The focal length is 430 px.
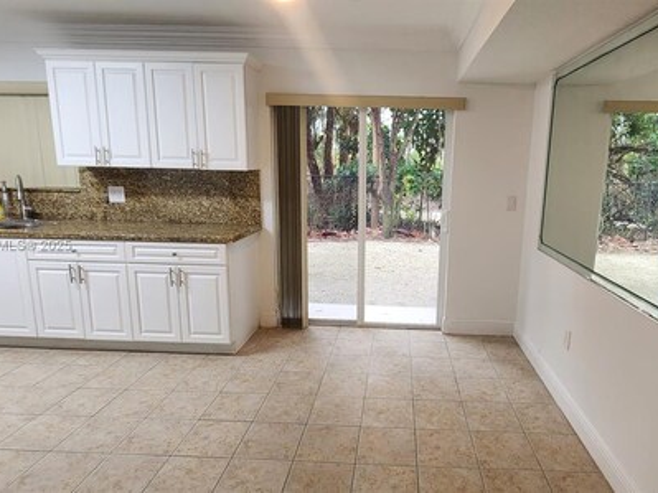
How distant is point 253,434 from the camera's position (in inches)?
90.9

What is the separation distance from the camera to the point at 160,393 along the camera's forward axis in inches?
109

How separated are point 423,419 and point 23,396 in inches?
92.4

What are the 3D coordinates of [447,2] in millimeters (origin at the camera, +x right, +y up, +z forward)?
(702, 1421, 2407)

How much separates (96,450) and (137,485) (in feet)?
1.25

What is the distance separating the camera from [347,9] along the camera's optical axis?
2616 millimetres

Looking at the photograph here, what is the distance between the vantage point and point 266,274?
146 inches

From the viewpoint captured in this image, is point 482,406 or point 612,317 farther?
point 482,406

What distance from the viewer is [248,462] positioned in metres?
2.10

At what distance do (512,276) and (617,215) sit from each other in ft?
5.04

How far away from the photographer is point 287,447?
2186 millimetres

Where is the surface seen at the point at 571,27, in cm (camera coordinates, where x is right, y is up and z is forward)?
(109, 99, 178)

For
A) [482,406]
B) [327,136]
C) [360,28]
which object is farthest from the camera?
[327,136]

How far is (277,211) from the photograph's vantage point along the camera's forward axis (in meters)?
3.62

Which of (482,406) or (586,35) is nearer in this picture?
(586,35)

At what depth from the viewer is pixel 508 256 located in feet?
10.9

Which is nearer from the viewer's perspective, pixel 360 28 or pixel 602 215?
pixel 602 215

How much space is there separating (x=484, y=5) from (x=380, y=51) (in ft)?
3.72

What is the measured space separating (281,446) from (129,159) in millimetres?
2319

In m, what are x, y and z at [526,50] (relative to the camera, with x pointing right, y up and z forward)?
(1.07, 1.06, 2.17)

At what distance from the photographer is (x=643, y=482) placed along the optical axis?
1.55 meters

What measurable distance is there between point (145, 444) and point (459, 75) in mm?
3023

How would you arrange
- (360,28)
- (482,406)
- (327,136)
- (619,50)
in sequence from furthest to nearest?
1. (327,136)
2. (360,28)
3. (482,406)
4. (619,50)
